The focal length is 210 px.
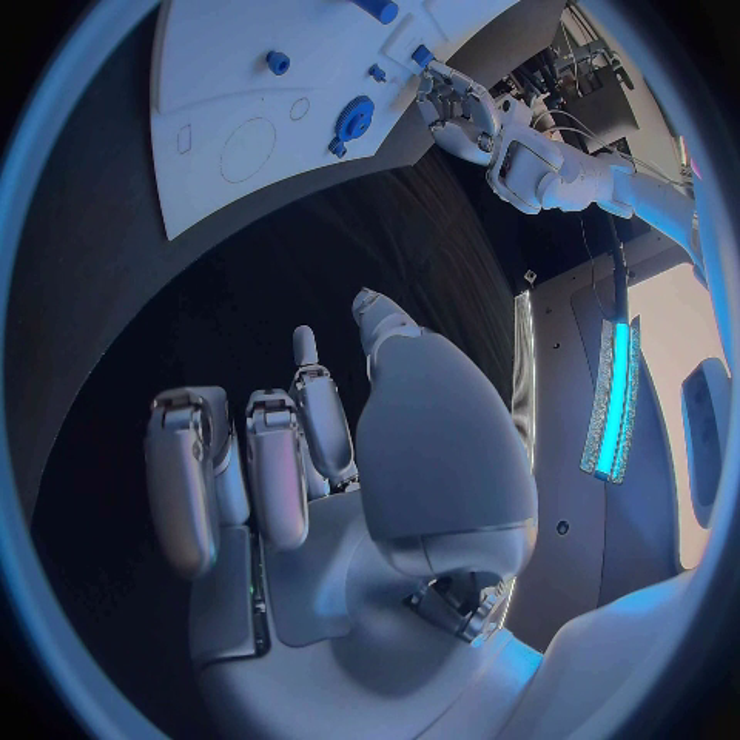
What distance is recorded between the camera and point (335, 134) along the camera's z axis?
217mm

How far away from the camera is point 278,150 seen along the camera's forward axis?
0.565ft

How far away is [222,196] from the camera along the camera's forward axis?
6.41 inches

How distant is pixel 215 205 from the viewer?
0.537 ft
